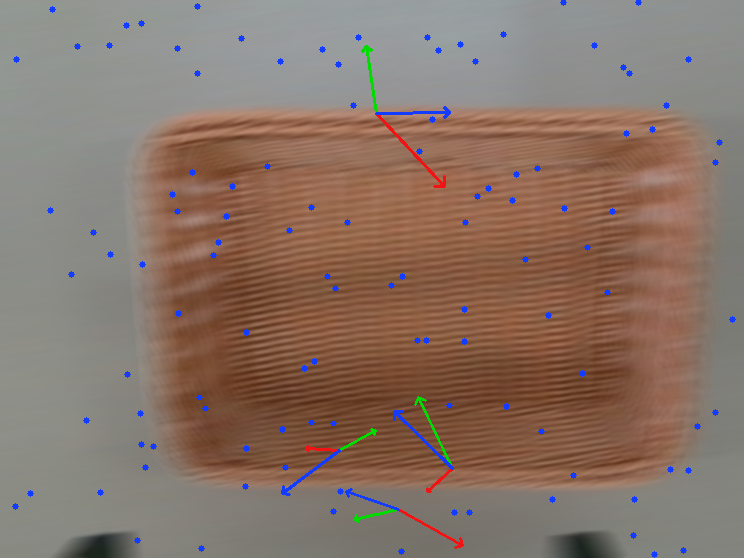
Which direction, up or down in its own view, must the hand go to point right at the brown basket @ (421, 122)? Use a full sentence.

Seen from the hand camera, aiming at the brown basket @ (421, 122) calls for a shift up.

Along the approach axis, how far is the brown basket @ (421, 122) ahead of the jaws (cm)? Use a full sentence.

Only counting the approach direction, the brown basket @ (421, 122) is forward of the fingertip plane by 28.7 centimeters.

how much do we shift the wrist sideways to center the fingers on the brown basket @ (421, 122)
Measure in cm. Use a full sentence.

The side-to-side move that centers the gripper on the brown basket @ (421, 122) is 2.8 centimeters to the right.

